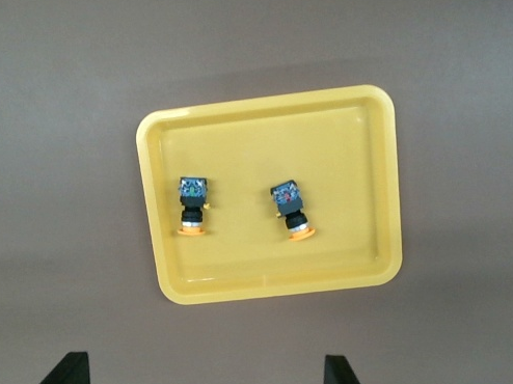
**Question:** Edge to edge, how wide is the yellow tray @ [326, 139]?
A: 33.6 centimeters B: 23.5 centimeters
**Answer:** A

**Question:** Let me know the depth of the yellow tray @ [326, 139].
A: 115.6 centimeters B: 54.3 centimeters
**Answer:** B

